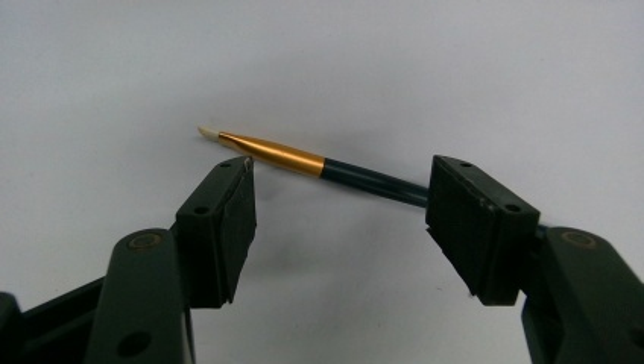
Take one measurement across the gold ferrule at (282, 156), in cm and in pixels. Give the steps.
Physical span ≈ 3.6 cm
Opposite edges: (219, 138), (322, 168)
Apparent span = sqrt((322 - 219)^2 + (168 - 138)^2) = 107 px
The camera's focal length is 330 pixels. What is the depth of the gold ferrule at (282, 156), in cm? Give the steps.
Distance from the camera = focal length * physical span / apparent span = 330 * 3.6 / 107 = 11.1 cm
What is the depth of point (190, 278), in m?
0.071
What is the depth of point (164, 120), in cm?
10.6
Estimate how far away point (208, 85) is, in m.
0.106
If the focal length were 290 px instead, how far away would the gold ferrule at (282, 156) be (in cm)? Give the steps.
Distance from the camera = focal length * physical span / apparent span = 290 * 3.6 / 107 = 9.8 cm
